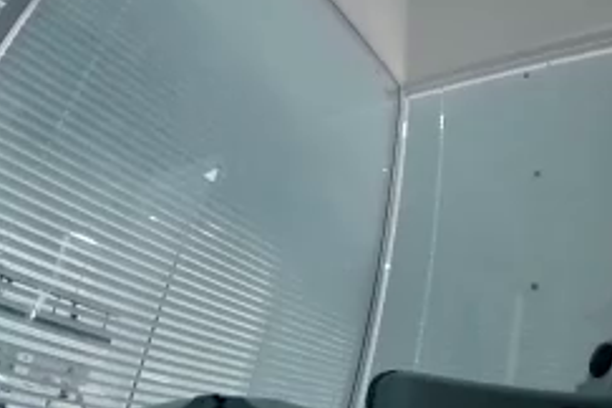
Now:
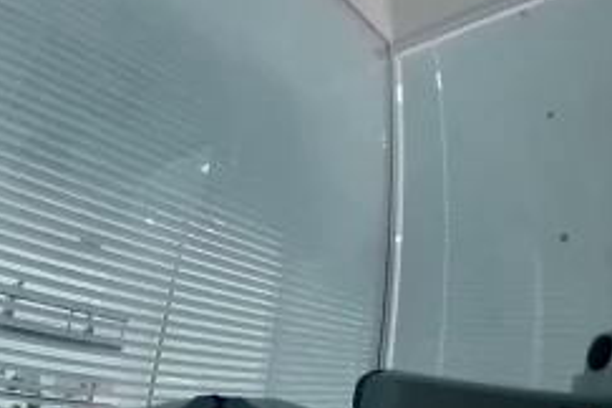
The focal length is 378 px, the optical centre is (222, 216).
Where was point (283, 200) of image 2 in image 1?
[286, 220]
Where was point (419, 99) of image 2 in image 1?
[421, 140]
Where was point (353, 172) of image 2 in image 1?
[351, 201]
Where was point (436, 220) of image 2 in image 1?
[421, 254]
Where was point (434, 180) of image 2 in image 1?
[423, 217]
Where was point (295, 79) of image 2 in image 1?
[311, 112]
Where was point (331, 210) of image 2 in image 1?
[327, 234]
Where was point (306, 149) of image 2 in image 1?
[312, 177]
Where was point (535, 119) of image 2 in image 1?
[522, 175]
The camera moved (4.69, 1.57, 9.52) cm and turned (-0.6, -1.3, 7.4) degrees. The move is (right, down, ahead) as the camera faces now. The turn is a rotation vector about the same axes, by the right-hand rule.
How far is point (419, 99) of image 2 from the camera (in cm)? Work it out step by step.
Match in image 1: (421, 140)
Lens distortion: too large to triangulate
Depth ≈ 119.7 cm
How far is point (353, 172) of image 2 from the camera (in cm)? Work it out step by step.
Match in image 1: (351, 201)
Lens distortion: small
With the camera's turn undone = (351, 201) rotated by (0.6, 1.3, -7.4) degrees = (357, 180)
Shift in y = 180 − 172 = 8 px, too small to triangulate
Depth ≈ 104.7 cm
